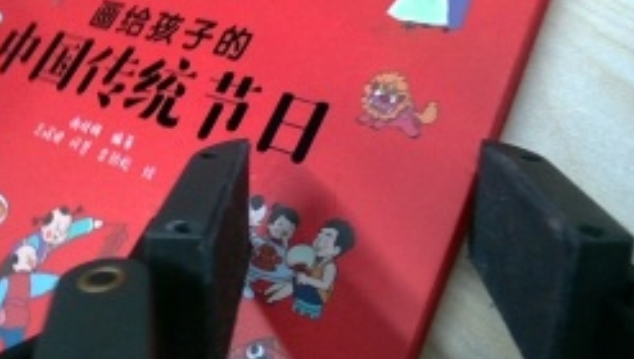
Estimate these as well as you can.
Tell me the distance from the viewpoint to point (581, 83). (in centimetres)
12 centimetres
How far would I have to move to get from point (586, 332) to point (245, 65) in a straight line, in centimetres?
10 centimetres
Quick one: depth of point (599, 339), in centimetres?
7 centimetres
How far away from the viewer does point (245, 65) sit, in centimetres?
14 centimetres
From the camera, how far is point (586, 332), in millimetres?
70 millimetres
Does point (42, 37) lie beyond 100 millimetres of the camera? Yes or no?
Yes
